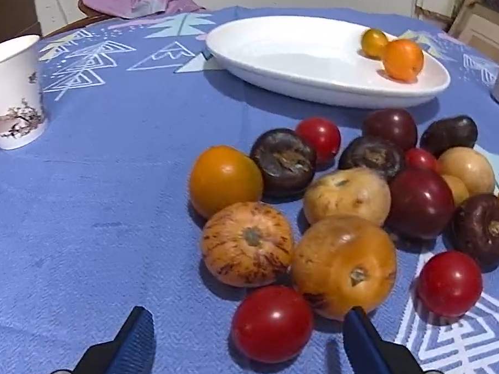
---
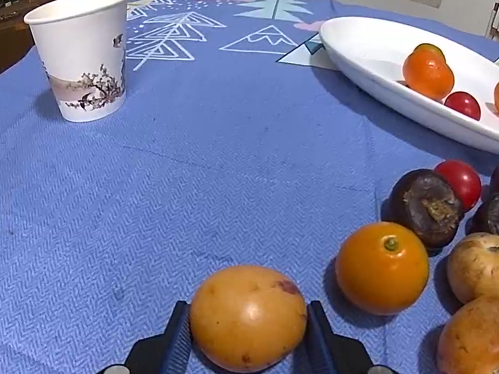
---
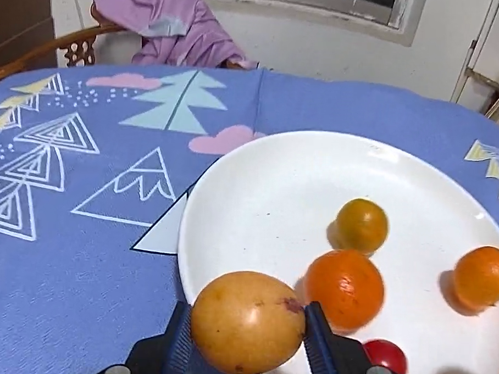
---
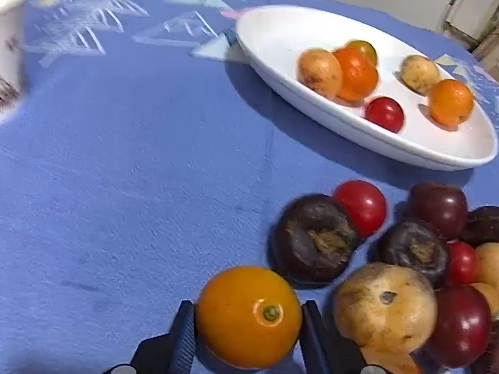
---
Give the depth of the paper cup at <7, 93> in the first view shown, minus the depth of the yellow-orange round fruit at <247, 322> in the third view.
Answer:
9.6cm.
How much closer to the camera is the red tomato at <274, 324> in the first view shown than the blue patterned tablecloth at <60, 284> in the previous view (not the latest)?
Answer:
7.4cm.
